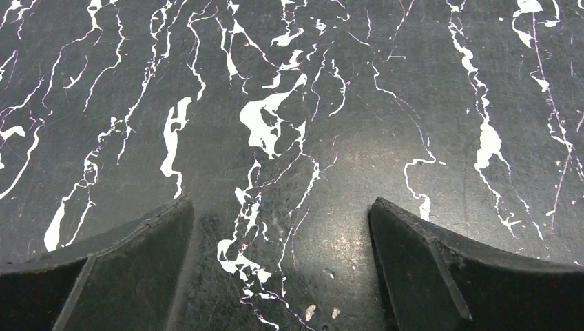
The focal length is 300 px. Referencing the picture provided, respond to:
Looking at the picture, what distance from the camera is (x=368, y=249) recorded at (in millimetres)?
145

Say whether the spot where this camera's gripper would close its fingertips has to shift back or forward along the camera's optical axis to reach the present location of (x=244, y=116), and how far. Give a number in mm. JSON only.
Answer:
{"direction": "forward", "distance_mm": 28}

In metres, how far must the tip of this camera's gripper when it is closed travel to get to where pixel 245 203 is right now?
0.021

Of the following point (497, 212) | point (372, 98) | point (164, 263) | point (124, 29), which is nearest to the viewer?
point (164, 263)

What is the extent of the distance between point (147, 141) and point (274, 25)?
11.3 centimetres

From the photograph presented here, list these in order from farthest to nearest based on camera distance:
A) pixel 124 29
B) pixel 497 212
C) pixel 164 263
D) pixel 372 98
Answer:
pixel 124 29
pixel 372 98
pixel 497 212
pixel 164 263

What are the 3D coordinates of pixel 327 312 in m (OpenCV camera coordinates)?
(0.019, 0.066, 0.137)

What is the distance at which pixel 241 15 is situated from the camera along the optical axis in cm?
20.7

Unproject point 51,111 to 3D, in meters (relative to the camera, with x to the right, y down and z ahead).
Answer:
(-0.153, -0.037, 0.191)

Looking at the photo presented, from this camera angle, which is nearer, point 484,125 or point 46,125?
point 484,125

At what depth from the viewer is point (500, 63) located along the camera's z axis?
0.176m

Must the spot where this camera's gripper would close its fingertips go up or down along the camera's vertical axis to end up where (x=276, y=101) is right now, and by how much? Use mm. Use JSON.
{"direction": "up", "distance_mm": 58}

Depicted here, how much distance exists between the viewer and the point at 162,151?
0.174 meters

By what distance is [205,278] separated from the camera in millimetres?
147

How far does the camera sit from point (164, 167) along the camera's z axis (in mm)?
170

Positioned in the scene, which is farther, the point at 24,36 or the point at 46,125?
the point at 24,36

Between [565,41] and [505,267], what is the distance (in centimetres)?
19.4

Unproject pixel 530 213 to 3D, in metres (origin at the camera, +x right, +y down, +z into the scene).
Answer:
(0.120, 0.022, 0.144)

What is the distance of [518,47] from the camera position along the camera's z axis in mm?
179

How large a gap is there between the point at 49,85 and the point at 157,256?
0.560 feet

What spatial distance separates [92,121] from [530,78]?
0.265 metres

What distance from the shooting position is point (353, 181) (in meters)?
0.158

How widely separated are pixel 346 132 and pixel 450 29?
3.93 inches

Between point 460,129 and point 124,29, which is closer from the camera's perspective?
point 460,129

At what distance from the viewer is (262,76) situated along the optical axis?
0.613ft

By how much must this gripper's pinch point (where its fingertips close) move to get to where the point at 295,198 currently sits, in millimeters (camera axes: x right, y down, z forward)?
(7, -2, 8)

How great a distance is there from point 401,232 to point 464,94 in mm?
107
